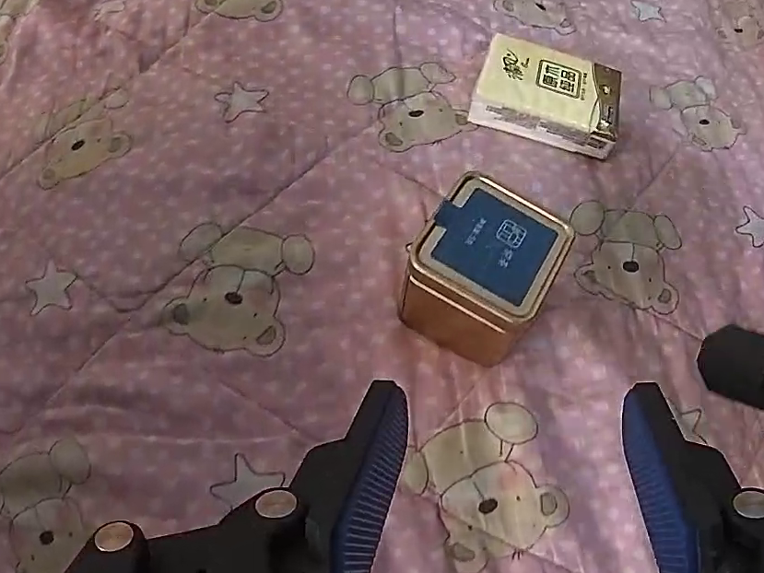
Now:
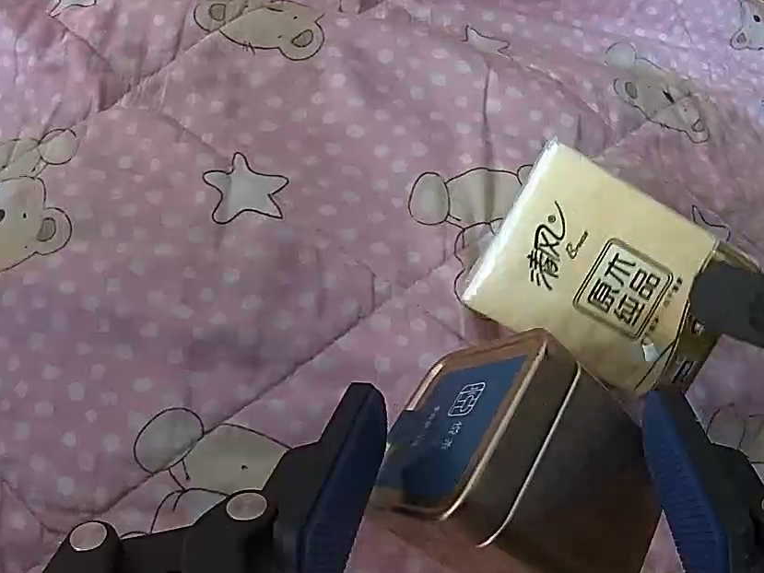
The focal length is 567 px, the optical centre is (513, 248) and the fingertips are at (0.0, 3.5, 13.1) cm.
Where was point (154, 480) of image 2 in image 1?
[191, 266]
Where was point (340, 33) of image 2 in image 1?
[294, 0]
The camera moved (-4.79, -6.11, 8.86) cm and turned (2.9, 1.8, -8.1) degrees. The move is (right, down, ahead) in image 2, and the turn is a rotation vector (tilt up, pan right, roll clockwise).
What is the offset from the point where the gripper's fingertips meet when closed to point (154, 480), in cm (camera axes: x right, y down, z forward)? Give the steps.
Same point in image 1: (191, 266)
Lens distortion: too large to triangulate
Depth ≈ 11.5 cm
Right of the camera ≈ -9.2 cm
Down from the camera ≈ 5.9 cm
Offset = (right, down, depth) − fingertips = (-9.2, 5.9, 11.5) − (0.0, 3.5, 13.1) = (-9.2, 2.4, -1.6) cm
Between the fingers? no
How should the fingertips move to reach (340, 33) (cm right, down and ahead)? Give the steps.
Same point in image 1: (294, 0)
Lens distortion: too large to triangulate
Depth ≈ 20.0 cm
Right of the camera ≈ -6.6 cm
Down from the camera ≈ -8.3 cm
Offset = (right, down, depth) − fingertips = (-6.6, -8.3, 20.0) − (0.0, 3.5, 13.1) = (-6.6, -11.8, 6.9) cm
Between the fingers? no
